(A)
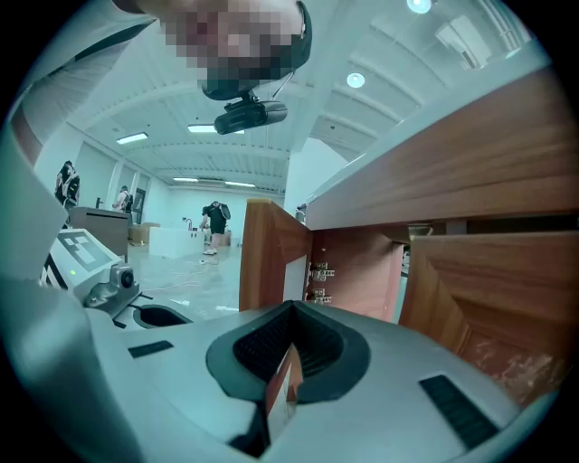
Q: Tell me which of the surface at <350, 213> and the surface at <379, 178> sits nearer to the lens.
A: The surface at <379, 178>.
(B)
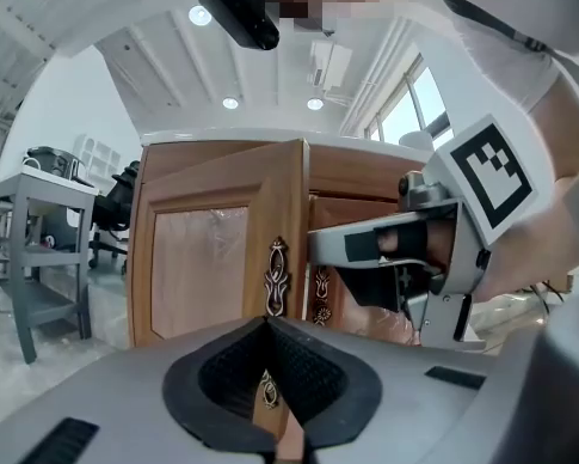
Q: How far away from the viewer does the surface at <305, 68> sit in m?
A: About 4.93 metres.
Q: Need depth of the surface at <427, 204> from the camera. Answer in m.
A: About 0.13 metres.
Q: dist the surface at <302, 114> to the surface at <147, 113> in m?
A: About 7.45 metres.
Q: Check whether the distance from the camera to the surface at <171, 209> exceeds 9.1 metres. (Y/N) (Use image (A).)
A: N.
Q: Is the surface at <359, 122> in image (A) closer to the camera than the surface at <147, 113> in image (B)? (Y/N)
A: Y.
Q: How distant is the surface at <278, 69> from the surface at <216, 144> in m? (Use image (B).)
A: About 7.26 metres.
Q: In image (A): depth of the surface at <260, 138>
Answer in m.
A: About 2.97 metres.
